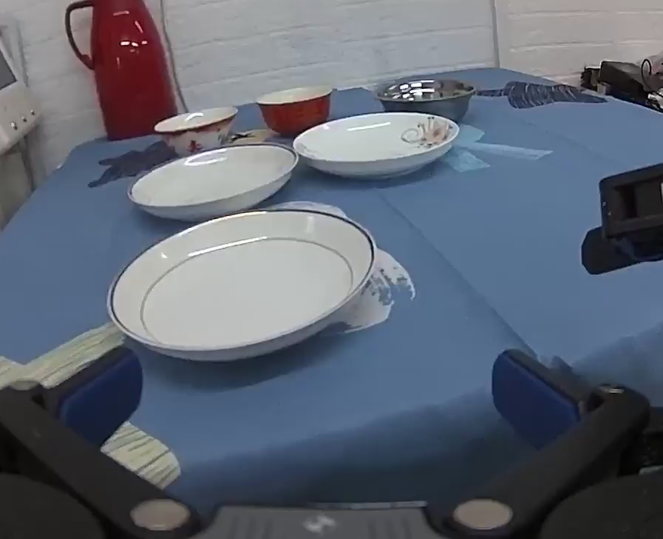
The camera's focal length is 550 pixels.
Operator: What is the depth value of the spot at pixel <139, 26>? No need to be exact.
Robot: 0.85 m.
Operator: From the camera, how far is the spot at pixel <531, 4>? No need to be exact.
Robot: 1.08 m.
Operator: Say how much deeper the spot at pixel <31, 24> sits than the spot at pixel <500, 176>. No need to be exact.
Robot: 0.34 m.
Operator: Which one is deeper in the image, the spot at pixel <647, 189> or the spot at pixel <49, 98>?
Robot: The spot at pixel <49, 98>.
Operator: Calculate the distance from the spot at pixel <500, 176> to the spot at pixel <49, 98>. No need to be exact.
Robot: 0.87 m.
